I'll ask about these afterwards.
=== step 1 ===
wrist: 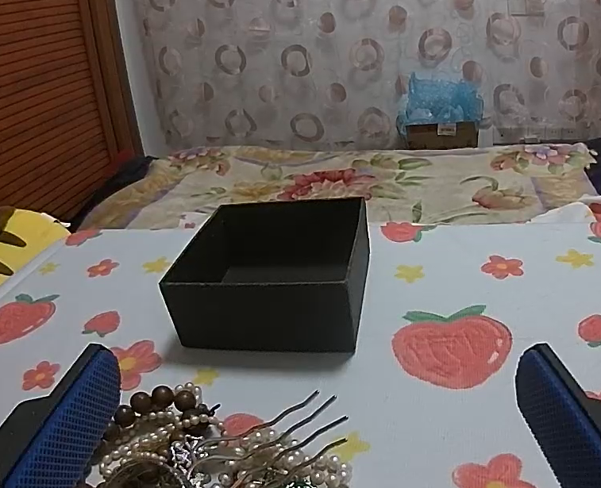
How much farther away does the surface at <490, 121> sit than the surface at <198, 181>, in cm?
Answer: ~63.7 cm
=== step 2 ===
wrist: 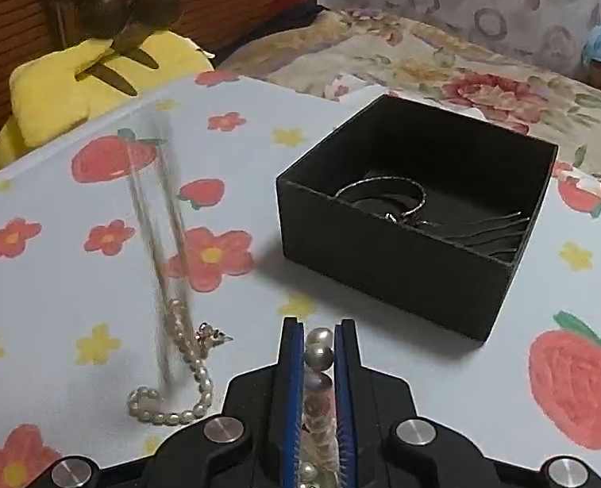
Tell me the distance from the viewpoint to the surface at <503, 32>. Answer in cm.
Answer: ~187.1 cm
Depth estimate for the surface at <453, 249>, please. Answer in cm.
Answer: ~21.2 cm
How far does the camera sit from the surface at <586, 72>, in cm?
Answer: ~159.9 cm
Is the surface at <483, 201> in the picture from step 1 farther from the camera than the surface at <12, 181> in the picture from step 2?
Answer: yes
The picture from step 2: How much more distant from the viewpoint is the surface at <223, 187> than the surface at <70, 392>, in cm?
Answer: ~12.7 cm
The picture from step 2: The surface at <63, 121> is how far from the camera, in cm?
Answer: ~60.9 cm
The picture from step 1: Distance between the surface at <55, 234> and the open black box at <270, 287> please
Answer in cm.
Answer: ~65.3 cm
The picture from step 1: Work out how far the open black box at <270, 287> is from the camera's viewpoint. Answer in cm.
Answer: ~30.5 cm
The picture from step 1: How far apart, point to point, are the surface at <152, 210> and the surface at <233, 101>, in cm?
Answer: ~125.0 cm
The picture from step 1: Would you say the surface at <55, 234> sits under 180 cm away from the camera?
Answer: yes
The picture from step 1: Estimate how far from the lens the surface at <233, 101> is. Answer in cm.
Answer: ~231.2 cm
